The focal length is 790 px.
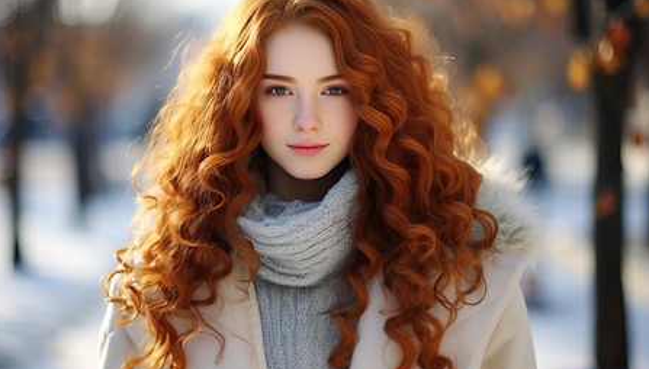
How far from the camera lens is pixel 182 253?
207 centimetres

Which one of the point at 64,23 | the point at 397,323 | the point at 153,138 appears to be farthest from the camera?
the point at 64,23

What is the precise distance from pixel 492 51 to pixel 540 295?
6.12 meters

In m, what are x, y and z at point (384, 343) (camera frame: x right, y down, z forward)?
(0.15, 0.40, 2.00)

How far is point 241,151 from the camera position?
80.0 inches

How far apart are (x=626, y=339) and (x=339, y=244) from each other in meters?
2.63

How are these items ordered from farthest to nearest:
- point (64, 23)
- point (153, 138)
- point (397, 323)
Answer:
point (64, 23) → point (153, 138) → point (397, 323)

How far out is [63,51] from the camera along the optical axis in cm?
1291

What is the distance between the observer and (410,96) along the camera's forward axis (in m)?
2.13

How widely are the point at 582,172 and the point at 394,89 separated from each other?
917 inches

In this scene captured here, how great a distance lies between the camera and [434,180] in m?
2.13

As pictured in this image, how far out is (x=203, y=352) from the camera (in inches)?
80.1

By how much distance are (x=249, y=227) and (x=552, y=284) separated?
24.4 ft

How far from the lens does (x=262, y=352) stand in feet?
6.72

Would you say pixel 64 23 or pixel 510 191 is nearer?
pixel 510 191

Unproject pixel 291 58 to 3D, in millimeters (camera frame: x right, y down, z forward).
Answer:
(-84, -315, 1973)

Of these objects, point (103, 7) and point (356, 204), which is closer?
point (356, 204)

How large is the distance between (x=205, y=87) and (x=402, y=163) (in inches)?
22.5

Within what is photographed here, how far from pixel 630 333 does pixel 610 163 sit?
304 centimetres

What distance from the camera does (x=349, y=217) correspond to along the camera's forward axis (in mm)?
2068

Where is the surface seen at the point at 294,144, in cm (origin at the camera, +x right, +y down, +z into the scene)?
(-8, -10, 200)

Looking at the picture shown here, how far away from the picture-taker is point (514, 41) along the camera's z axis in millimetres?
19657
